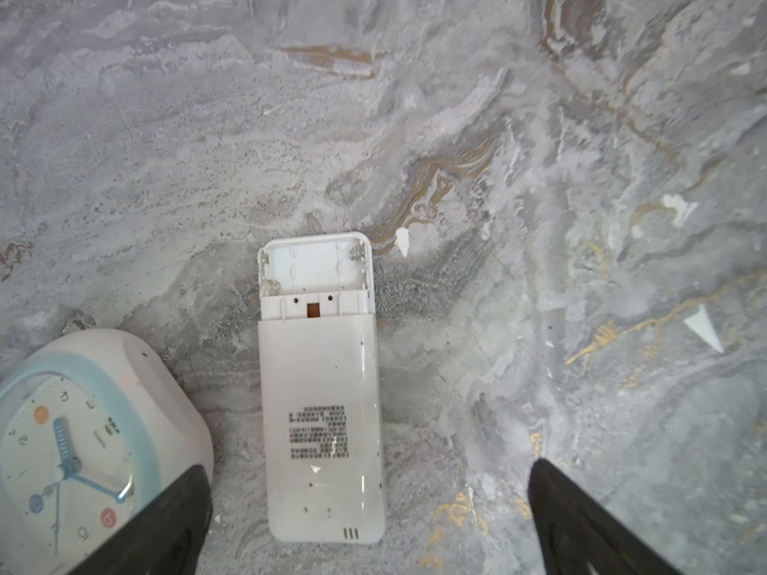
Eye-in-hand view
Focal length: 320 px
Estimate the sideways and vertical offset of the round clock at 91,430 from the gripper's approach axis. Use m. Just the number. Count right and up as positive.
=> (-0.118, -0.023)
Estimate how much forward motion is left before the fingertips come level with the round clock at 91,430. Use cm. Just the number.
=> 4.1
